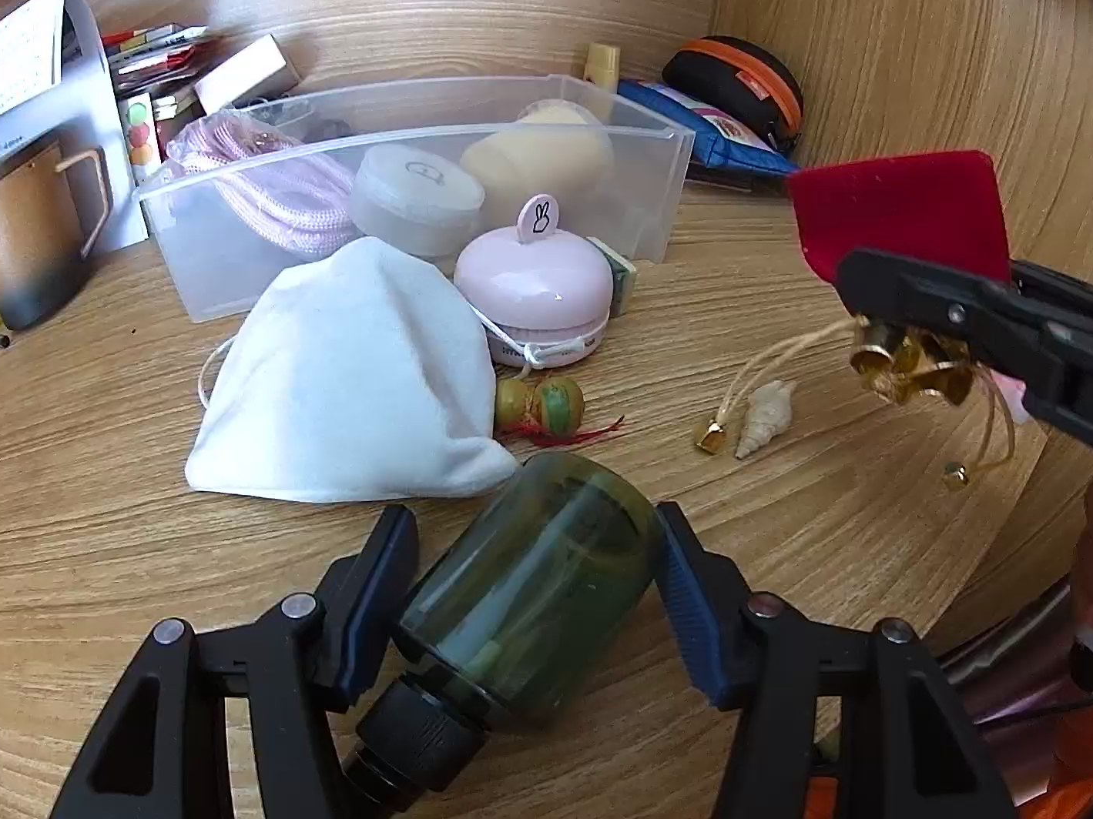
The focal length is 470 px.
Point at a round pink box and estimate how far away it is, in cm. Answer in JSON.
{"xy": [534, 296], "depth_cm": 15.8}
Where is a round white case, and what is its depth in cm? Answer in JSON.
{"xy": [418, 196], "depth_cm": 18.4}
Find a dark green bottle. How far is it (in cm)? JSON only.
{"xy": [534, 581], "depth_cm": 7.9}
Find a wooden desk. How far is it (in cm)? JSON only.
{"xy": [802, 535], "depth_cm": 13.5}
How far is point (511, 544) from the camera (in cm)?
8.5
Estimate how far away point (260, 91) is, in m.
0.260
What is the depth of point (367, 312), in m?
0.117
